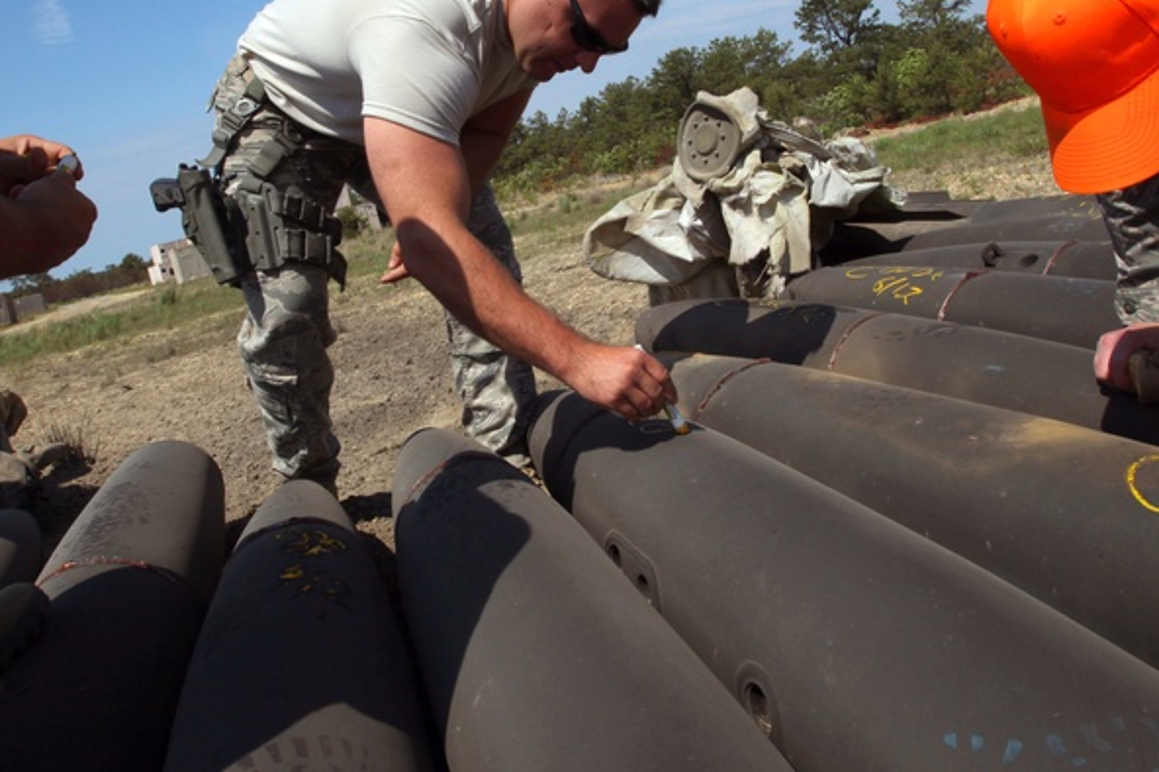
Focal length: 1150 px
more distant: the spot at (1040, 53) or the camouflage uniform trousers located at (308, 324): the camouflage uniform trousers located at (308, 324)
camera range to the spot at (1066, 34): 1.58 metres
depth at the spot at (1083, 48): 1.58 metres
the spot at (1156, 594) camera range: 1.49 metres
